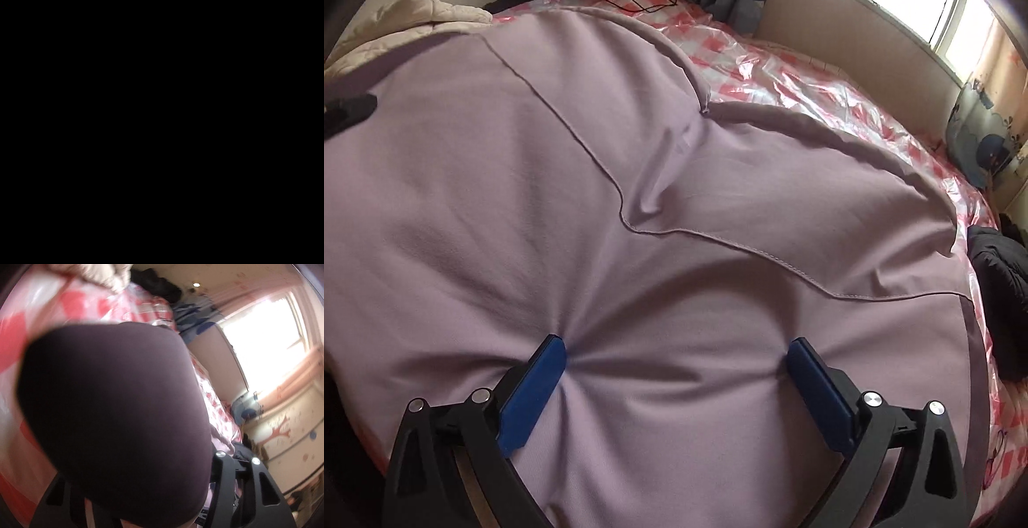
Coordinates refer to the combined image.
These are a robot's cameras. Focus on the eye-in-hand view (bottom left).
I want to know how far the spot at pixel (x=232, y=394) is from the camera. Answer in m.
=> 1.302
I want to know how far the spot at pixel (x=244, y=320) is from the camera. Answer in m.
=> 0.932
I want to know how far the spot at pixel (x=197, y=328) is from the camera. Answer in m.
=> 0.866
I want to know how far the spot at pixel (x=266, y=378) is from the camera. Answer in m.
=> 1.097
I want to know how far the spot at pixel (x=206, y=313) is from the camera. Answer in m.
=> 0.786
